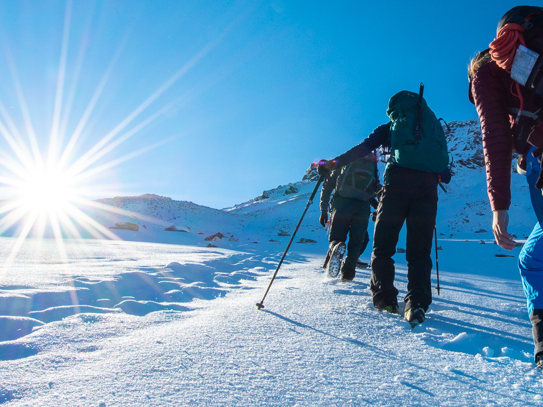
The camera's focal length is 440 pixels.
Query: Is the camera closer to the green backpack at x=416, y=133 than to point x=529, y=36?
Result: No
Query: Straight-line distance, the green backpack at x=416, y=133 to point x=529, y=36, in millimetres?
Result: 1105
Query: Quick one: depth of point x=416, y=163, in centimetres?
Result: 261.3
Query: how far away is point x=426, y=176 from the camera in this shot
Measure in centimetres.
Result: 266.3
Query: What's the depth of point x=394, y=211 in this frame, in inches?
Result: 104.6
